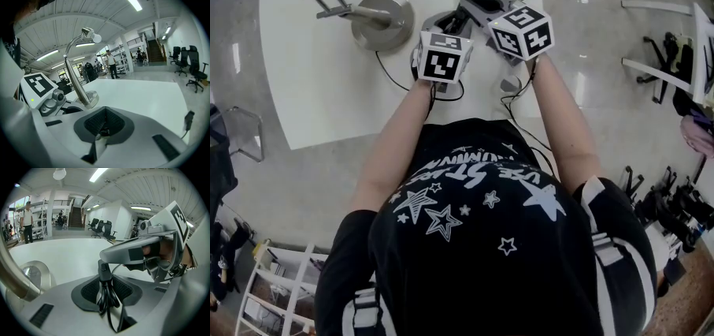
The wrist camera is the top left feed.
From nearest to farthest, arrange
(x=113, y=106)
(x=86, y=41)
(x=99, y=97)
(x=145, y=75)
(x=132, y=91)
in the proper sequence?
(x=113, y=106)
(x=132, y=91)
(x=99, y=97)
(x=145, y=75)
(x=86, y=41)

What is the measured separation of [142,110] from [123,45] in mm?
3661

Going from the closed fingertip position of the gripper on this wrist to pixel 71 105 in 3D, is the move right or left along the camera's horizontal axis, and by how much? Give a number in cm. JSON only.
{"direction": "left", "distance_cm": 8.8}

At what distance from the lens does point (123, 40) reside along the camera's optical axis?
98.28 inches

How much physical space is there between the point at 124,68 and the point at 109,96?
3378 millimetres

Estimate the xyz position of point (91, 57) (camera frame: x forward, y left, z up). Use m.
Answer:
(5.001, 1.528, 2.837)

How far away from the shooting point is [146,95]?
157 mm

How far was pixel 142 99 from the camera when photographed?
0.155m

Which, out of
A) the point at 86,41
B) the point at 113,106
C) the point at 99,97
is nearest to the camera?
the point at 113,106

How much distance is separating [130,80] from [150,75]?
2592 millimetres

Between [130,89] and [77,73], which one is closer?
[130,89]

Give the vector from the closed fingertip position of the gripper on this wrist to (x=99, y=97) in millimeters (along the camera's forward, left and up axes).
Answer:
(140, 27, -24)

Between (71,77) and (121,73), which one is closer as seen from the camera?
(71,77)

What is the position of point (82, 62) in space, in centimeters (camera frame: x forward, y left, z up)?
(504.3, 266.9, 230.8)

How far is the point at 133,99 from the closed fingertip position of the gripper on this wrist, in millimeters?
134

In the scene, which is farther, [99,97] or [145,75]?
[145,75]

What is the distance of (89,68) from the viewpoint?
264.7 centimetres

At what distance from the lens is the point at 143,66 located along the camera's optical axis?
269.7 centimetres

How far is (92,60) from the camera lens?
16.547 ft

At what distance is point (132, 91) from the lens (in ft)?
0.710

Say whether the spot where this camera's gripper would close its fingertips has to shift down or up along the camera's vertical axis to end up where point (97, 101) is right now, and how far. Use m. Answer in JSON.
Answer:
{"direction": "down", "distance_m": 0.036}

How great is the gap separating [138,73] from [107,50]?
2147 mm

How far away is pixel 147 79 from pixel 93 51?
17.098 ft

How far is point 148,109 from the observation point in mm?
110

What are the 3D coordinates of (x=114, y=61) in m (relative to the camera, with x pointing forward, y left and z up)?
(2.539, -0.492, 1.164)

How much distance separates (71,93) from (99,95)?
38.4cm

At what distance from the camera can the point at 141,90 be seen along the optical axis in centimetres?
19.5
